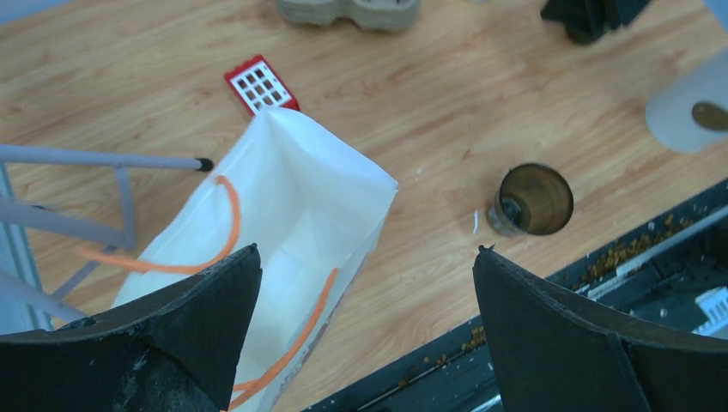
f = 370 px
Operator: Say whether the arm needs to shift left or right to align with the white paper bag near (x=299, y=227).
Robot: Horizontally, the white paper bag near (x=299, y=227) is offset from the gripper to the left.
Operator: In the direction the gripper is pointing, how far off is the grey metal stand near (x=21, y=215)?
Robot: Moving straight along its axis, the tool tip reaches the level of the grey metal stand near (x=21, y=215) after 115mm.
Operator: How far ahead of the fingertips, along the approach axis, is the white paper bag near (x=299, y=227)?
Robot: Moving straight along its axis, the tool tip reaches the level of the white paper bag near (x=299, y=227) after 214mm.
Operator: hmm, the grey metal stand near (x=21, y=215)... left of my hand or right?
Robot: Relative to the gripper, the grey metal stand near (x=21, y=215) is on the left.
